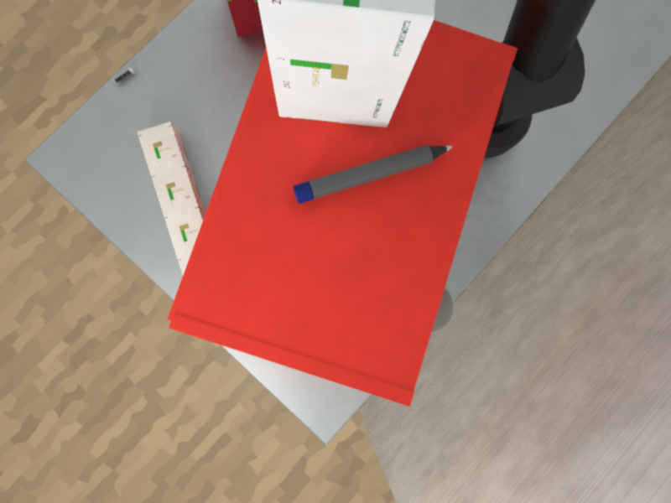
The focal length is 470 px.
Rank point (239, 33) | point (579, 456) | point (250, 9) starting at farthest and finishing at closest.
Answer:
point (239, 33)
point (250, 9)
point (579, 456)

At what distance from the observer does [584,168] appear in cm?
124.7

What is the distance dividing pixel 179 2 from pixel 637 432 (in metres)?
1.460

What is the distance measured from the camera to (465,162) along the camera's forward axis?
0.390m

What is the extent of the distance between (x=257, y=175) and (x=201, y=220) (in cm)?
22.8

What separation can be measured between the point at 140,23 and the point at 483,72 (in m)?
1.252

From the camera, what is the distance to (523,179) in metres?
0.647

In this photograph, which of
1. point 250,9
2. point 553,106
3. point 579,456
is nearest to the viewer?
point 579,456

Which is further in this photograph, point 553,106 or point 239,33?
point 239,33

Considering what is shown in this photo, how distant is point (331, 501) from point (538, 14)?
1.202 metres

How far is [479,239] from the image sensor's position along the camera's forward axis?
636mm

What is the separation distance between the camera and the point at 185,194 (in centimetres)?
58.5

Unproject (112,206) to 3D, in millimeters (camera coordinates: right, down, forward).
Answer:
(-294, -59, 616)

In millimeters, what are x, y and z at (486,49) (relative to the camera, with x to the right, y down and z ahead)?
(130, -173, 400)

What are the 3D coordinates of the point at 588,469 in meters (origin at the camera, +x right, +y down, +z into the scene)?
(0.236, 0.204, 0.436)

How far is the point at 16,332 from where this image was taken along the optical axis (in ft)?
4.038

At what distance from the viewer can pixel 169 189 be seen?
23.02 inches

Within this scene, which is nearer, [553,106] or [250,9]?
[553,106]

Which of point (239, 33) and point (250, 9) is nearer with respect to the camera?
point (250, 9)

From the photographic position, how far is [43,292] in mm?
1244

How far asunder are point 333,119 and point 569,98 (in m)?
0.301

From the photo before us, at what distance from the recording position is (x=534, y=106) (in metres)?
0.510

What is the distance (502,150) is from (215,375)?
3.113ft
